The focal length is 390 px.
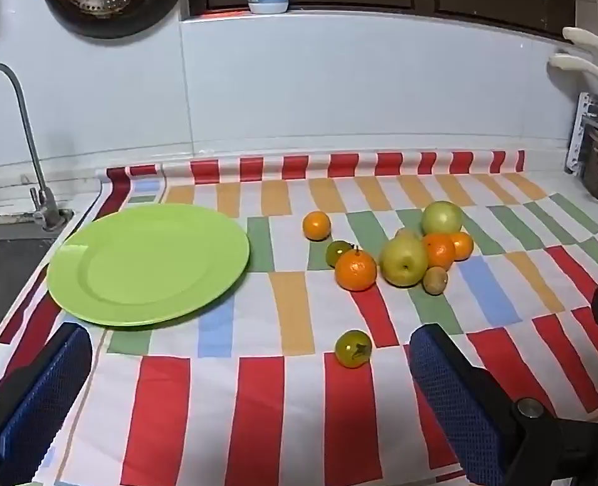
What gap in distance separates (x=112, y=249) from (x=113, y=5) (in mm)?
323

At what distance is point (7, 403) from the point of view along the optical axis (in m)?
0.059

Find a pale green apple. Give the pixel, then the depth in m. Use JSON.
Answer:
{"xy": [440, 219], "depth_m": 0.422}

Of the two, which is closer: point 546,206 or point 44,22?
point 44,22

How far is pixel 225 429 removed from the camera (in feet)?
0.802

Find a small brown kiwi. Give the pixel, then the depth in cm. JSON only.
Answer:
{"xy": [435, 278], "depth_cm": 35.6}

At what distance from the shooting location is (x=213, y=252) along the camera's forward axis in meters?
0.408

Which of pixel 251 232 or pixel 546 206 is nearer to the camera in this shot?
pixel 251 232

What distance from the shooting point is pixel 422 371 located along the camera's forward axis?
0.102 m

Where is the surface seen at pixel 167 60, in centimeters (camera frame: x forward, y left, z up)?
(48.5, 18.4, 26.2)

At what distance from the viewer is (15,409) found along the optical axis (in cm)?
5.8

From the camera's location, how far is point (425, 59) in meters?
0.529

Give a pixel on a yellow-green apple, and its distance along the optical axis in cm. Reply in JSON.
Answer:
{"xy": [403, 261], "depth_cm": 35.8}

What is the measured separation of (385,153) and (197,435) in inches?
18.95

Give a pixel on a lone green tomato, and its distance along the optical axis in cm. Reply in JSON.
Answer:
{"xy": [353, 348], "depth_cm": 28.4}

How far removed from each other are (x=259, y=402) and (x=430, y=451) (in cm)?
12.9

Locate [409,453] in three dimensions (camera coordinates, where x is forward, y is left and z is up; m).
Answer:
(0.230, -0.079, -0.144)

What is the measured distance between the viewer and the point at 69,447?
0.213 metres

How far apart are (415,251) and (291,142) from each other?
0.987 feet

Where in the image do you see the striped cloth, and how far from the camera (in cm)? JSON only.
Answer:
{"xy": [242, 424], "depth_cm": 25.0}

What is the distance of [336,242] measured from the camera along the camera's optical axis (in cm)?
40.4

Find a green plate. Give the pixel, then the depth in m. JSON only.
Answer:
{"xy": [147, 264], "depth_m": 0.393}
